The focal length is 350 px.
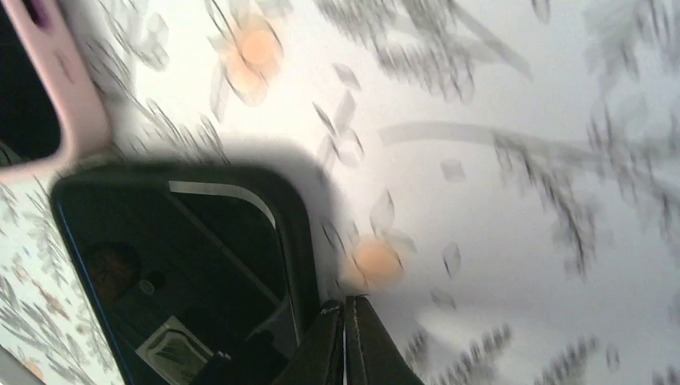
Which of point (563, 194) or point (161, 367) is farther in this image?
point (161, 367)

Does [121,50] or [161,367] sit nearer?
[121,50]

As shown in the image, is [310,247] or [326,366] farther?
[310,247]

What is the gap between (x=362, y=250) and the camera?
88mm

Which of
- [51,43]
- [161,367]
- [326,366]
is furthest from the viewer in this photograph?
[161,367]

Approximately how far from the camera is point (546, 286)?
0.077 meters

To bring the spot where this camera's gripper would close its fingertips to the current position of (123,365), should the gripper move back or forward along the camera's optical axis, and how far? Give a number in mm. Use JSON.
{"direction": "forward", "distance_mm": 23}

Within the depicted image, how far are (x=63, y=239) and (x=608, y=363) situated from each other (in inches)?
5.90

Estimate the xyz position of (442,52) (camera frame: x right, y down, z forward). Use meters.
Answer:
(0.019, -0.027, 0.066)

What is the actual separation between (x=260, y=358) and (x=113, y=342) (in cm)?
5.6

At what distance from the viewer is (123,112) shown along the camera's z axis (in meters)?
0.094

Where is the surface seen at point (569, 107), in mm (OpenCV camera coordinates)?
(42, -16, 63)

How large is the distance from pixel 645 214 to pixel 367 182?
0.180 feet

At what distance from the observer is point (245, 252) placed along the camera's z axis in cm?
8.6

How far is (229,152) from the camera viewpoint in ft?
0.289

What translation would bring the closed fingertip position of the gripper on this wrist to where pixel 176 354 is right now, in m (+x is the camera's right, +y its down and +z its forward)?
(-0.053, 0.016, 0.011)

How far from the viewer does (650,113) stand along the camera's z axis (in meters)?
0.060

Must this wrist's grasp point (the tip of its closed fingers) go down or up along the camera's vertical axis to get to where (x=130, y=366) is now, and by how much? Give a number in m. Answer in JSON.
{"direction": "down", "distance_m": 0.025}

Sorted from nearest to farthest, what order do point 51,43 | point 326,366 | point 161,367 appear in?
point 326,366, point 51,43, point 161,367

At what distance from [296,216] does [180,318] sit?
0.165ft

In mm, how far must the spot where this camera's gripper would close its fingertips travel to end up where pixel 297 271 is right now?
22

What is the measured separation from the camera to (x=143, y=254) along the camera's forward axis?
0.095 metres

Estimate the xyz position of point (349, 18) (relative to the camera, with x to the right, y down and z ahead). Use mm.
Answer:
(2, -35, 68)

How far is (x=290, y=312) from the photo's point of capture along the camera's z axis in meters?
0.090

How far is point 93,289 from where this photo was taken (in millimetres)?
106

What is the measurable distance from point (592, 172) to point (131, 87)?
10.9 cm

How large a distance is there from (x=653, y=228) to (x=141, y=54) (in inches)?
4.70
